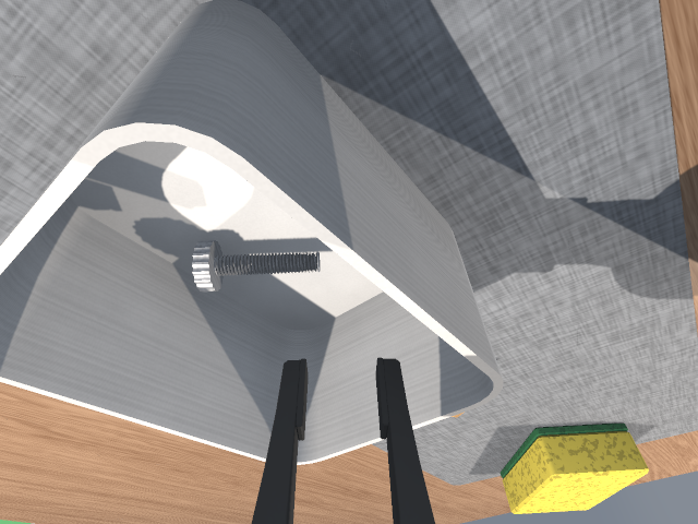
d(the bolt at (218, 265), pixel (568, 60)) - 13.0 cm
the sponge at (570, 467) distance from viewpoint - 29.4 cm
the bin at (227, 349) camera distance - 16.4 cm
